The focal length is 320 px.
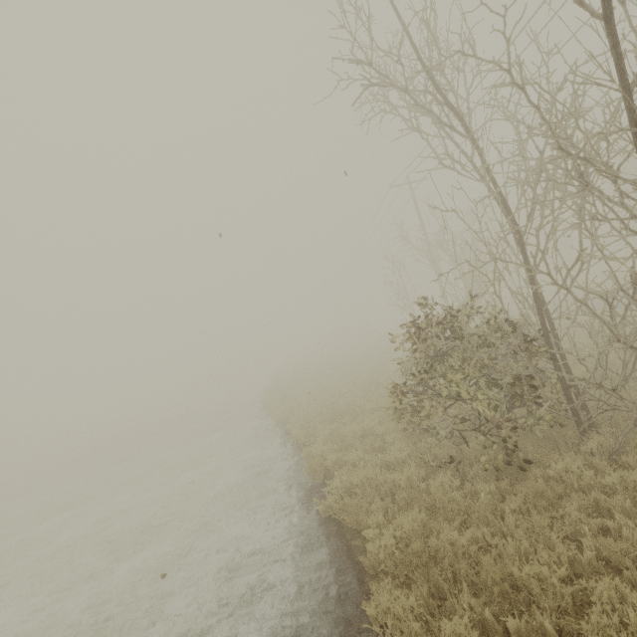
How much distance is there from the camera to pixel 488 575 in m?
3.75

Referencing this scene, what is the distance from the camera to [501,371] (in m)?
7.30

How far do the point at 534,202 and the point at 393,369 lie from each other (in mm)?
14159

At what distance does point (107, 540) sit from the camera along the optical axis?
966cm

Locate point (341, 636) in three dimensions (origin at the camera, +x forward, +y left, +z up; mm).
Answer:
(4211, -309, -4204)

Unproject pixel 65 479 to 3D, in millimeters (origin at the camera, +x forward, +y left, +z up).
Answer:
(18234, 14502, -9203)

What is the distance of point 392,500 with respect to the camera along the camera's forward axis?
265 inches

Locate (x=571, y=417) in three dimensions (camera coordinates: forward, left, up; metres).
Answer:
(5.95, -4.73, -1.85)

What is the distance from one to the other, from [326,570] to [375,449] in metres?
3.84

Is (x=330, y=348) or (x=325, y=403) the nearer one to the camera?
(x=325, y=403)

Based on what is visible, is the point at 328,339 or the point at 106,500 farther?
the point at 328,339

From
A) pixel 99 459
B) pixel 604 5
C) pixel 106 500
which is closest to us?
pixel 604 5

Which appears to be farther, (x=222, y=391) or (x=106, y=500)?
(x=222, y=391)

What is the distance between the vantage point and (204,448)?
16.2 metres

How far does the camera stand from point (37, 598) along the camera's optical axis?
784 centimetres

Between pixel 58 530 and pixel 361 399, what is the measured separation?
1212 centimetres

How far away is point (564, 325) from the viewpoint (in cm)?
1666

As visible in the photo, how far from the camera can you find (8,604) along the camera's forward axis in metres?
7.97

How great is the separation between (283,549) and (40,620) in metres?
5.77

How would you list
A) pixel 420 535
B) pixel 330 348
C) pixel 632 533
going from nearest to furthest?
pixel 632 533 → pixel 420 535 → pixel 330 348

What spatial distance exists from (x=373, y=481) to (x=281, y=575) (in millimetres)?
2449
